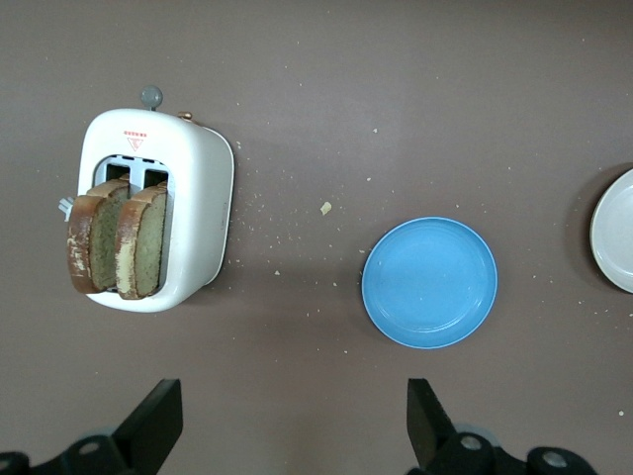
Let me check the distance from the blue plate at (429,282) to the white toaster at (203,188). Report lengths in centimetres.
approximately 35.2 centimetres
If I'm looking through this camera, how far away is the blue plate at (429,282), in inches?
approximately 22.6 inches
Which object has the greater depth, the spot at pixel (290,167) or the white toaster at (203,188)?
the spot at pixel (290,167)
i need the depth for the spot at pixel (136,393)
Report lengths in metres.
approximately 0.612 metres
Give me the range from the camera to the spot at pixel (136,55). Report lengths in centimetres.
approximately 53.3 centimetres
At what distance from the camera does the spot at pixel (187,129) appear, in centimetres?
approximately 40.5 centimetres
